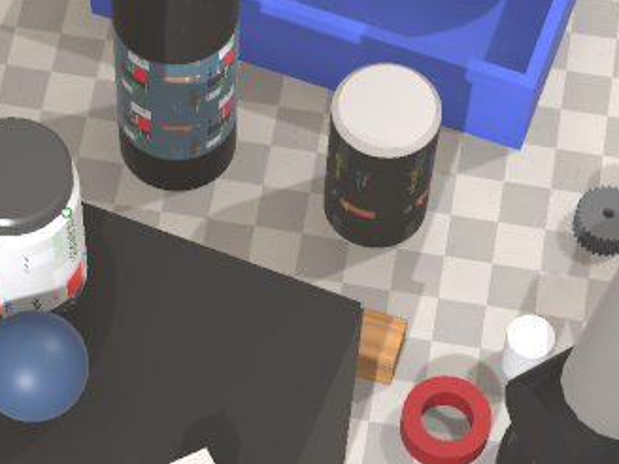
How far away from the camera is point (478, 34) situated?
5.270 feet

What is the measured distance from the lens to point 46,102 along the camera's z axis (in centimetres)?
157.2

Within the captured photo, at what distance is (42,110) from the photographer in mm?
1570

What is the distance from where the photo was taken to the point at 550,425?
131.8cm

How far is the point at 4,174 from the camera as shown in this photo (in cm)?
116.9

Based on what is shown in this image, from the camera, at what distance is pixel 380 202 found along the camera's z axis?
1.47 meters

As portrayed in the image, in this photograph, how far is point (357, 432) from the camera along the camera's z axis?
1467 millimetres
